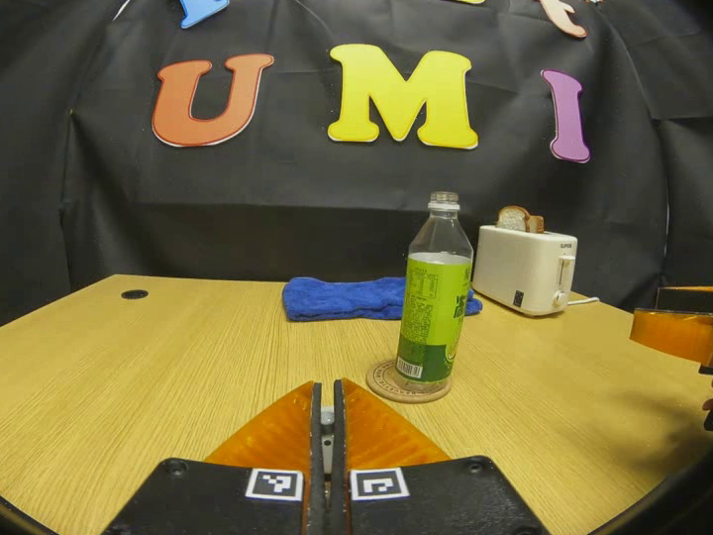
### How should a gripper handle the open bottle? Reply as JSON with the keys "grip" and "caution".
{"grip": "hold it gently around the body and keep it upright", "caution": "it has no cap, so tilting it could spill anything inside"}

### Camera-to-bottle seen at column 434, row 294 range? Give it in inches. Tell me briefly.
Around 10.2 inches.

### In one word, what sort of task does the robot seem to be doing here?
Manipulation

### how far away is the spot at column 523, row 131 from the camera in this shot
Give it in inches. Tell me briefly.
About 25.2 inches from the camera.

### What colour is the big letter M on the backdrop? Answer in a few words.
Bright yellow

